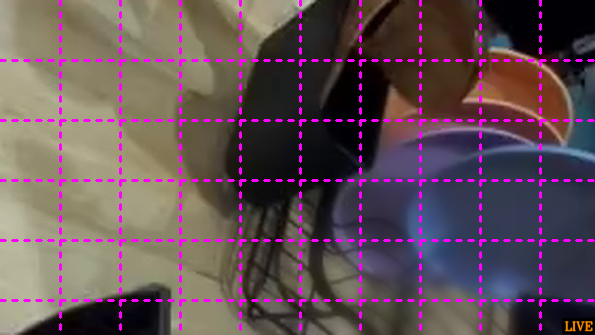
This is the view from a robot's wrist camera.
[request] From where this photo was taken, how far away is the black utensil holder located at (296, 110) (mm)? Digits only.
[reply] 488
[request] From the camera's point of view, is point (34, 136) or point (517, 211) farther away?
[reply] point (517, 211)
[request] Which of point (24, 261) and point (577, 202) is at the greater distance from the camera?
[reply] point (577, 202)
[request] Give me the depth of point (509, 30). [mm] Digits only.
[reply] 3157
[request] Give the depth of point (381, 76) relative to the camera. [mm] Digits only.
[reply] 517
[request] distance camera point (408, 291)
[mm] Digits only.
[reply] 714
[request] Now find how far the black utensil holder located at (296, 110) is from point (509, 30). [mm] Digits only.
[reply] 2821
